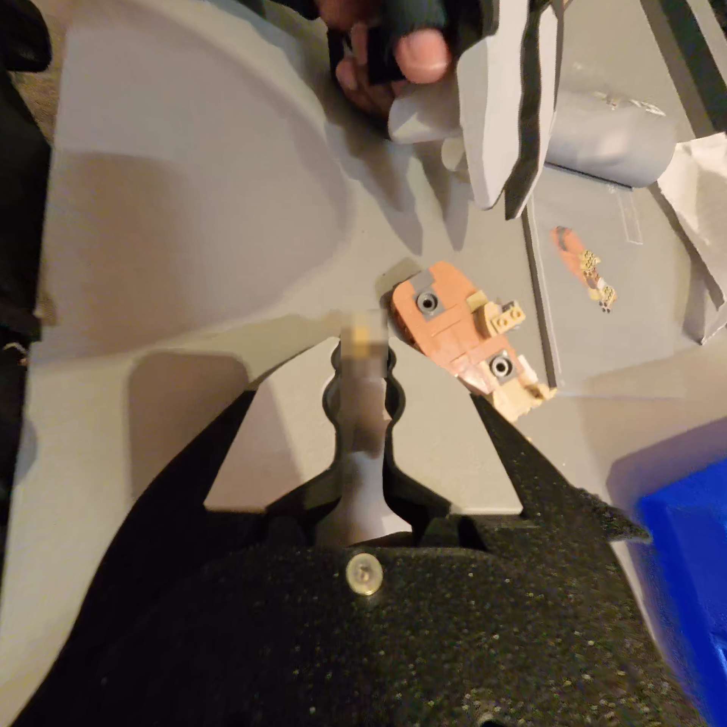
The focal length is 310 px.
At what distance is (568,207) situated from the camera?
0.241 metres

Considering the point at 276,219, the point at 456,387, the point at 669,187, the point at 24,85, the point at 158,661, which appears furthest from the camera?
the point at 669,187

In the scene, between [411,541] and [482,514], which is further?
[411,541]

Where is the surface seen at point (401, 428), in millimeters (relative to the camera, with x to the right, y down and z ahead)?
(10, 17, 82)

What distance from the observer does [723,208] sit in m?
0.271

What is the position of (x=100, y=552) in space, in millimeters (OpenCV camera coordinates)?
(-98, 70, 114)

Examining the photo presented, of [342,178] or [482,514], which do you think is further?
[342,178]

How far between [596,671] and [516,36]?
0.186 meters

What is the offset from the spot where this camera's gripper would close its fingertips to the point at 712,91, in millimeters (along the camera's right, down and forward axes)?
(444, -337, 244)

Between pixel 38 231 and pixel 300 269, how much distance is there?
0.114 metres

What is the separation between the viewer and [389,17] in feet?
0.406

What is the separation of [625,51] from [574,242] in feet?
1.007

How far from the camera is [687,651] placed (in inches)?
7.09

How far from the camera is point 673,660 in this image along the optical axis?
177mm

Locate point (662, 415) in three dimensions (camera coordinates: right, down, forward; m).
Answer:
(0.218, 0.038, 0.222)

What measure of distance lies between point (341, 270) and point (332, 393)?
9.6cm

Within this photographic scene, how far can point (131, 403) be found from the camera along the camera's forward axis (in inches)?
5.02

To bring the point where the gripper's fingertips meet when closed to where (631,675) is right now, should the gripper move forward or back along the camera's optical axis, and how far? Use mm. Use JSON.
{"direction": "back", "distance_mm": 102}

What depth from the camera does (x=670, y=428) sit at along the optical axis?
0.729 ft

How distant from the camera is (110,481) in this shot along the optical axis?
11.9 centimetres

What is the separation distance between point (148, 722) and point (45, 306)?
0.506ft

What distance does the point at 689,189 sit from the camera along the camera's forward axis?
0.288 meters

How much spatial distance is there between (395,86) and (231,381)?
0.181m

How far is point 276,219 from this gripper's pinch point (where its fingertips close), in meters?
0.087

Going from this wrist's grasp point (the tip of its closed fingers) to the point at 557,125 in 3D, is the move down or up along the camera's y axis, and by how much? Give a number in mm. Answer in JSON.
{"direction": "up", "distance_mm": 159}

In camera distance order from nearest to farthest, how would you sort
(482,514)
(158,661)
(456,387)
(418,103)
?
(158,661), (482,514), (456,387), (418,103)
